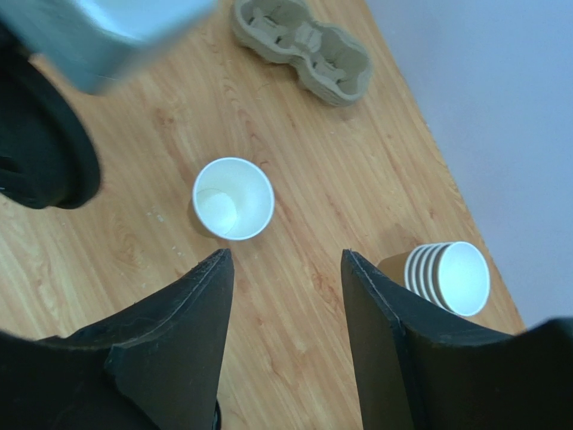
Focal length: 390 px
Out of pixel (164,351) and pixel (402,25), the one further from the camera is pixel (402,25).
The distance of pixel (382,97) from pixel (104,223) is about 0.477 m.
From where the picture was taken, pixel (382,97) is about 0.653 m away.
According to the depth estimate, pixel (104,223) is 0.429 m from the camera.
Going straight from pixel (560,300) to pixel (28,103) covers 0.756 m.
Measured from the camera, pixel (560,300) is 0.629 m away.
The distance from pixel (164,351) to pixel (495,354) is 0.055 m.
